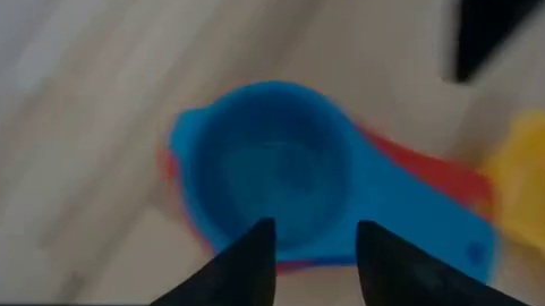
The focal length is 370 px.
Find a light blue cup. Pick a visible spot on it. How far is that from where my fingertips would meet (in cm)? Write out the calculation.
Where the fingertips would meet: pixel (323, 240), depth ~ 11.0 cm
Light blue cup: pixel (278, 160), depth ~ 16.6 cm
Forward = object depth - fingertip depth = 16.6 - 11.0 = 5.6 cm
Right of the fingertips ~ -1.5 cm
Down from the fingertips ~ -2.6 cm
Straight-line distance = sqrt(forward**2 + right**2 + down**2) = sqrt(5.6**2 + (-1.5)**2 + (-2.6)**2) = 6.4 cm
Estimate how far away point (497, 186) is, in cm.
18.0
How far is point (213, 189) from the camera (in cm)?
15.5
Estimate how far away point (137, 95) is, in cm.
21.7
